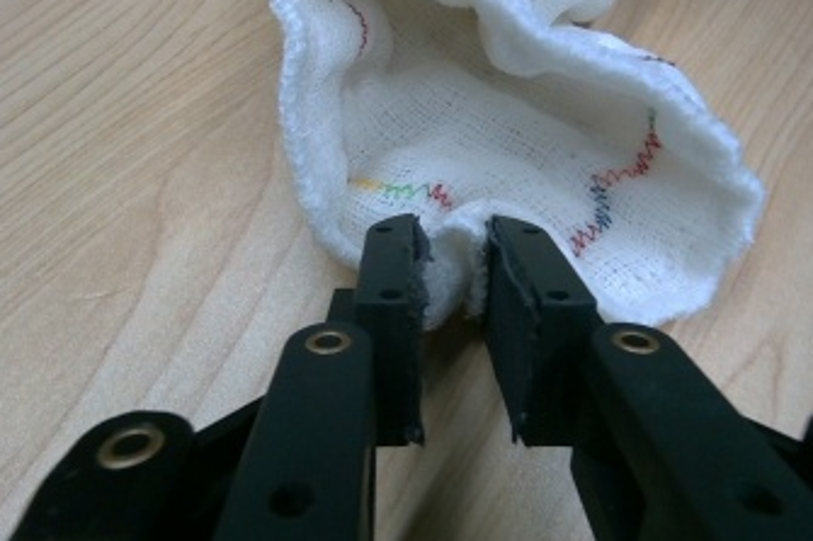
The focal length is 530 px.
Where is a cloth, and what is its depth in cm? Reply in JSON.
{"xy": [472, 110], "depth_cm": 11.6}
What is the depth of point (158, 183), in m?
0.124
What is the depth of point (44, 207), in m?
0.120
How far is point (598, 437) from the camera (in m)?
0.068
